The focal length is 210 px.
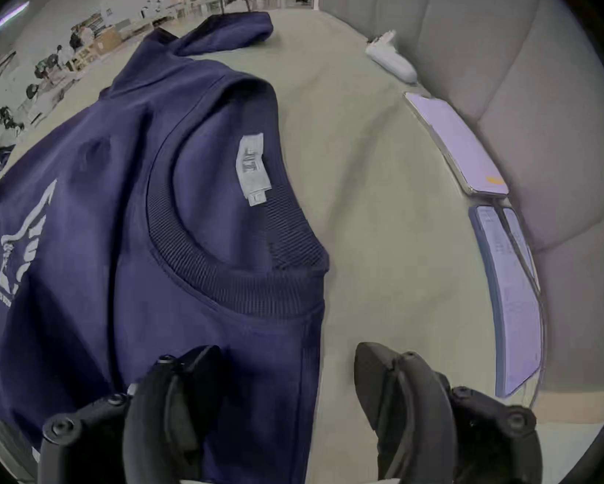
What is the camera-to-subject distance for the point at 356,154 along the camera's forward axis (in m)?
0.139

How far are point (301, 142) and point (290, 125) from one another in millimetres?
22

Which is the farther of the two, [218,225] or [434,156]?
[434,156]

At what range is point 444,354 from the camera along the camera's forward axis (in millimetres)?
96

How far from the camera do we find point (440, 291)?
0.109 metres

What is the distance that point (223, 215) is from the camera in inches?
4.41

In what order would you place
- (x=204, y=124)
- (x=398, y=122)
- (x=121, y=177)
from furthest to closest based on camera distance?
1. (x=398, y=122)
2. (x=204, y=124)
3. (x=121, y=177)

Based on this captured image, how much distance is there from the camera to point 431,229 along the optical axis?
124 millimetres

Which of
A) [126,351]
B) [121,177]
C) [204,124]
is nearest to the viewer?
[126,351]

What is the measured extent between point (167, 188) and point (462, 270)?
0.203 metres

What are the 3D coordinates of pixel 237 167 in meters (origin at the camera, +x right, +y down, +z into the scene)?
(-0.040, -0.047, 0.123)

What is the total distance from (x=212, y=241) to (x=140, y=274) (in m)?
0.050

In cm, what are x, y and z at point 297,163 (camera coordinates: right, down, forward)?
(-0.3, -5.2, 13.2)

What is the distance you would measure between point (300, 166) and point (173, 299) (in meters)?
0.110

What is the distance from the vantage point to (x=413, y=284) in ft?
0.360

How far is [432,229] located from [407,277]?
0.137ft

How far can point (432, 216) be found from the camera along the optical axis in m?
0.128

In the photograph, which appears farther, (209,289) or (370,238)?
(370,238)

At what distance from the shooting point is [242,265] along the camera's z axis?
105 mm

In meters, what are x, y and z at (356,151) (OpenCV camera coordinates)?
(0.040, -0.066, 0.140)

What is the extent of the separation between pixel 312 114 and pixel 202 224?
0.404ft

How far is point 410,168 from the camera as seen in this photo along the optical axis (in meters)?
0.141

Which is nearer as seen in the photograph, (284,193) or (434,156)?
(284,193)
